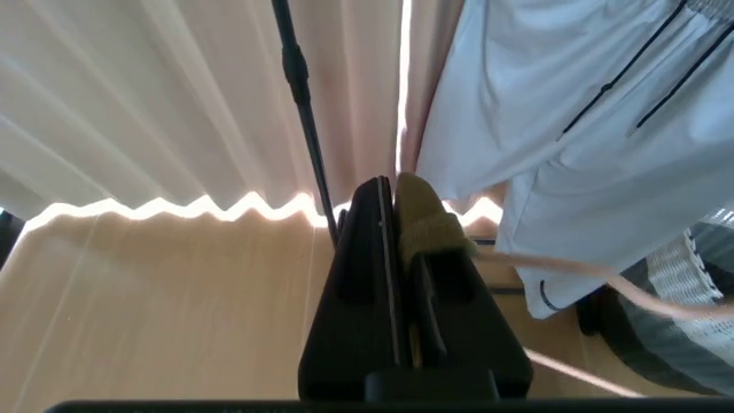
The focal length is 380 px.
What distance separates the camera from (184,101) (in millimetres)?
952

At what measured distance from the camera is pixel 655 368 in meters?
0.996

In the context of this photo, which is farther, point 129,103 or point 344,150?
point 344,150

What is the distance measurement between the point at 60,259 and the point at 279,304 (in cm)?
78.4

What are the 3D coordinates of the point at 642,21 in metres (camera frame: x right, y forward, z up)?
(0.321, 0.433, 0.209)

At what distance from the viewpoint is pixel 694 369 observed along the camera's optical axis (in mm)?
893

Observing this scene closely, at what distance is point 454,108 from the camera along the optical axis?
78.5 centimetres

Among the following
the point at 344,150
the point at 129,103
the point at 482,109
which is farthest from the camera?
the point at 344,150

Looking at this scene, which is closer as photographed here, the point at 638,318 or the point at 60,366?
the point at 638,318

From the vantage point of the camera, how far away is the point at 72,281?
126.8 cm

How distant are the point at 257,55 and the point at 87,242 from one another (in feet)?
3.295

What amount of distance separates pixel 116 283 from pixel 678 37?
149.6 cm

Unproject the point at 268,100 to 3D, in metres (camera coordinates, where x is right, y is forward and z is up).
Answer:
(-0.225, 0.937, 0.256)

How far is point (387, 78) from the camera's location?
79.2cm

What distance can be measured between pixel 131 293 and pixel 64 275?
0.811ft

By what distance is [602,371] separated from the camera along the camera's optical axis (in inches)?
42.76

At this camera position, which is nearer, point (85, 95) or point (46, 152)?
point (85, 95)

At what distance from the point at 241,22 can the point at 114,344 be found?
1.032 meters

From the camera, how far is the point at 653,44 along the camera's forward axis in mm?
434

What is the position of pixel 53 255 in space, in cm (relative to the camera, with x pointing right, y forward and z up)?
(-105.8, 131.9, -17.3)

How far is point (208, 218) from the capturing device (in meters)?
1.364

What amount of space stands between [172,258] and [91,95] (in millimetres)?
596

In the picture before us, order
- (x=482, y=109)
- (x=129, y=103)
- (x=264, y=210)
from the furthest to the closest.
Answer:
(x=264, y=210) > (x=129, y=103) > (x=482, y=109)
